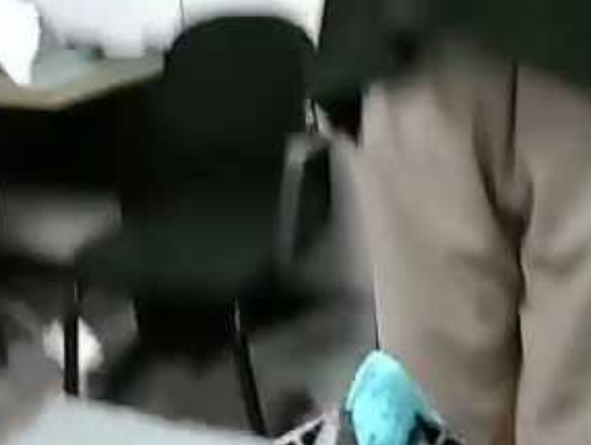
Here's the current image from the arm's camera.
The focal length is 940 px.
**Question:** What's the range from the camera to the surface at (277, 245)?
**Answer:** Around 2.16 m

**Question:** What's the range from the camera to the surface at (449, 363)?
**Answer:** Around 0.88 m

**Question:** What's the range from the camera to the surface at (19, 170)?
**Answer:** Around 2.80 m

